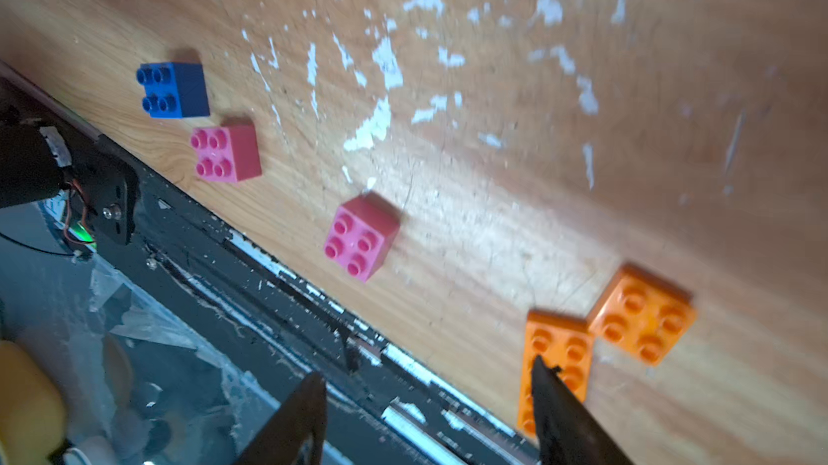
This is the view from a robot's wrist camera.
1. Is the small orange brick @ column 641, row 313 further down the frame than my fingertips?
no
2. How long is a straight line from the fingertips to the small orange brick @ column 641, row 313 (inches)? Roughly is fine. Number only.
4
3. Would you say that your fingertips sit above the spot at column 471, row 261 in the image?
no
